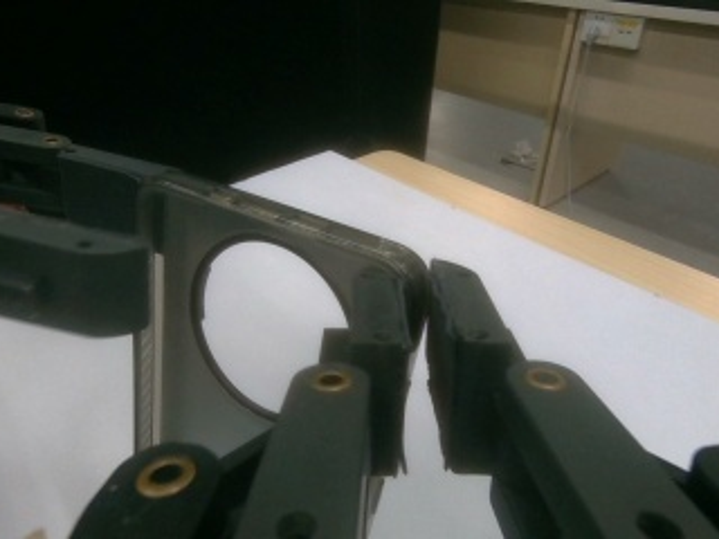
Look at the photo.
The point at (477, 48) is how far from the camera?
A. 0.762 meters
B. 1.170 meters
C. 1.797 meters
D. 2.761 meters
C.
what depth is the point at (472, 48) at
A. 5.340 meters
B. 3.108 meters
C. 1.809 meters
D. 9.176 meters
C.
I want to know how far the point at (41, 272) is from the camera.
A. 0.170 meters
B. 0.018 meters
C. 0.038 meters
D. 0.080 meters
D.
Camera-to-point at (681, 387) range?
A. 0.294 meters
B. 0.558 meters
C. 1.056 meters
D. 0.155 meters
A.
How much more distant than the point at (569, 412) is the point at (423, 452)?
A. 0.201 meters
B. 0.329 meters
A.
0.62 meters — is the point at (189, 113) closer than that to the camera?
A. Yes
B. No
B.
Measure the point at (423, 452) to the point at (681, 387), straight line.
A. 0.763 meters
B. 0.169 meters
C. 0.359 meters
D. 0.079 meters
B.
